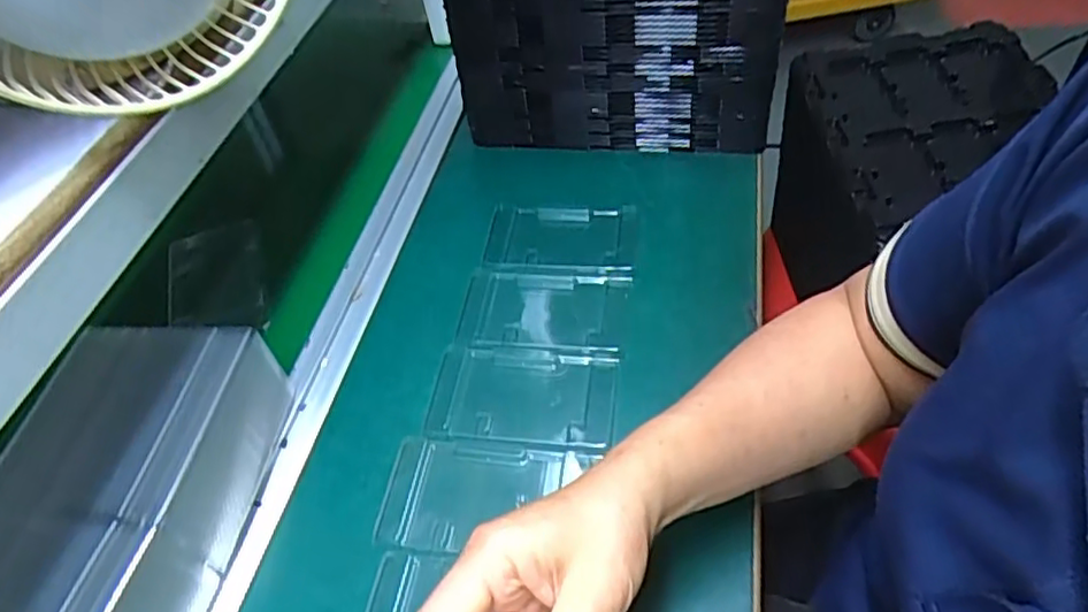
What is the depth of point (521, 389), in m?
0.499
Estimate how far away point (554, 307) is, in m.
0.551
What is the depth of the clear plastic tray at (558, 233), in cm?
60.3
